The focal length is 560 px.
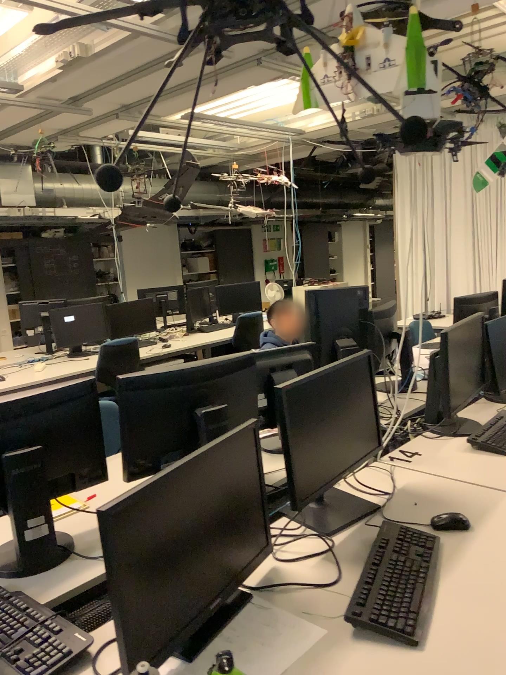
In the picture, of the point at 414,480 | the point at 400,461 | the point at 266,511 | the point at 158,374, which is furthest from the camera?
the point at 400,461

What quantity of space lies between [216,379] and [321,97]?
3.20 feet

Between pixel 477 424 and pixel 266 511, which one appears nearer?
pixel 266 511

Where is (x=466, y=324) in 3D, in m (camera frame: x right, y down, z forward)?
(0.99, -0.03, 2.57)

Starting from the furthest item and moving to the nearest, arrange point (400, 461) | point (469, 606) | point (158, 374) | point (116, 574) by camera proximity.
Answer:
point (400, 461), point (158, 374), point (469, 606), point (116, 574)

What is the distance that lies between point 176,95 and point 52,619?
3.98 m

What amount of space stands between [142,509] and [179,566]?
0.20m

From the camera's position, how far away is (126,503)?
3.54 feet

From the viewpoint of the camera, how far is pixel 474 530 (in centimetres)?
162

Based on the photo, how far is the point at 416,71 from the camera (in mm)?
1428

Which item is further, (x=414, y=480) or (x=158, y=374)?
(x=414, y=480)

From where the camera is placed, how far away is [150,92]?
4.17m

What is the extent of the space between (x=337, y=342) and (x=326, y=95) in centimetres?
141

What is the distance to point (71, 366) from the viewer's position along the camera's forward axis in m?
4.61

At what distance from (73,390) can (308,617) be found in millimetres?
946

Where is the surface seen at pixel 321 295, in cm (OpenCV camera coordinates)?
(34, -17, 276)

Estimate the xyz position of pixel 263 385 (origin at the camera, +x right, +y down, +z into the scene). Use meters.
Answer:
(0.05, 0.23, 2.38)

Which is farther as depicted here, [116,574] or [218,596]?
[218,596]

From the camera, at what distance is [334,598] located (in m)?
1.36

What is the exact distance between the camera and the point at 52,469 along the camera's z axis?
66.8 inches

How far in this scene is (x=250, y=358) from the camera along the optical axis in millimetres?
2234

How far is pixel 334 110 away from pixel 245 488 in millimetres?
1105

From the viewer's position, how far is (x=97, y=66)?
364 cm
